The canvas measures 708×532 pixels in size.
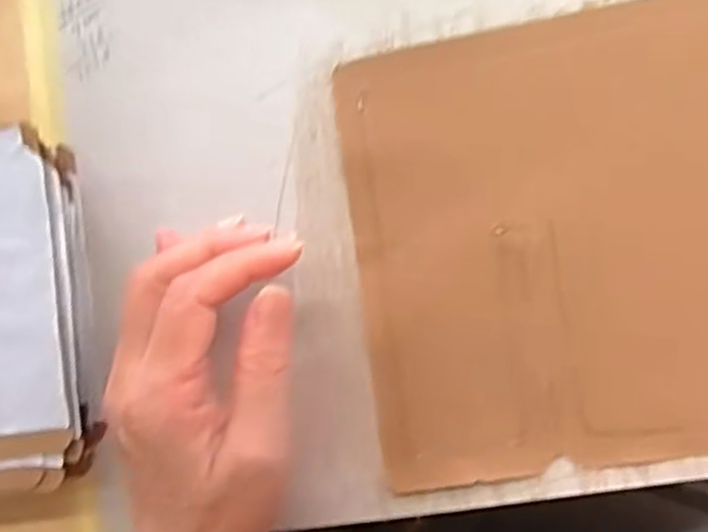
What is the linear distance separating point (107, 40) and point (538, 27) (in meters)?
0.207

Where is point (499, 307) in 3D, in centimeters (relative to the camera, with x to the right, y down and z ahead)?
(6.4, 1.8, 29.1)

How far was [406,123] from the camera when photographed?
0.982ft

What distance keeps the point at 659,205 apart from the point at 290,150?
6.57 inches

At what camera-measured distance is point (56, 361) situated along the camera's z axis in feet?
1.012

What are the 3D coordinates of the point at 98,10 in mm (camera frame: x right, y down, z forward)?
(-123, -126, 341)

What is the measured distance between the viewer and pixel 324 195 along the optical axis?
31.2cm

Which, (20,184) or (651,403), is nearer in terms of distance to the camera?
(651,403)

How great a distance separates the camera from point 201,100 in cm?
32.7

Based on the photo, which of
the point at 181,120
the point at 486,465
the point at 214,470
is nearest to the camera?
the point at 214,470

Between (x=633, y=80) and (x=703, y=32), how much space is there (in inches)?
1.44

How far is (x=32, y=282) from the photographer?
1.012ft

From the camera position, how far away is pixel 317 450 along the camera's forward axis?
1.022 ft

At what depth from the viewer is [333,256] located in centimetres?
31.1

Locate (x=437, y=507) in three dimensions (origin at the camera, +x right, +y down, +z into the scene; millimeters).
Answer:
(37, 103, 296)

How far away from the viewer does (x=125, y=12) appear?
337 millimetres

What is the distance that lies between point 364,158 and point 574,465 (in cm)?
16.1

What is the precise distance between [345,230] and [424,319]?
5.4 centimetres

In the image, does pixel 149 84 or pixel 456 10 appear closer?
pixel 456 10

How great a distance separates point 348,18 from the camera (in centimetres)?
31.0

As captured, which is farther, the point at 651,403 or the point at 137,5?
the point at 137,5

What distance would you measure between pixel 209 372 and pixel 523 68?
0.182 metres

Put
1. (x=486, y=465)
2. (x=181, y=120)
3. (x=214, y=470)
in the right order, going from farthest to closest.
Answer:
(x=181, y=120) → (x=486, y=465) → (x=214, y=470)
